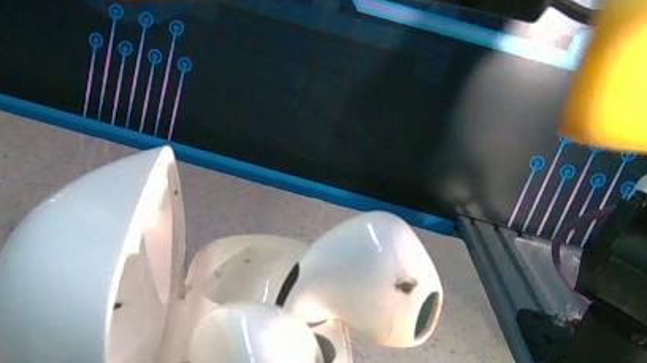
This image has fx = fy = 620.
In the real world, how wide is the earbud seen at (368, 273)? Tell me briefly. The earbud seen at (368, 273) has a width of 1.6 cm.
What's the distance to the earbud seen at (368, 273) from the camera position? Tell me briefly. The distance from the camera to the earbud seen at (368, 273) is 6.8 cm.
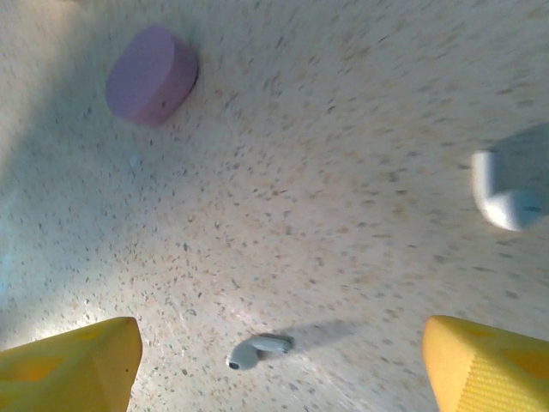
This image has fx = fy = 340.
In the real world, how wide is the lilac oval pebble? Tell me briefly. The lilac oval pebble has a width of 4.4 cm.
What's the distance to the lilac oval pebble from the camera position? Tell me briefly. The distance from the camera to the lilac oval pebble is 18.6 cm.
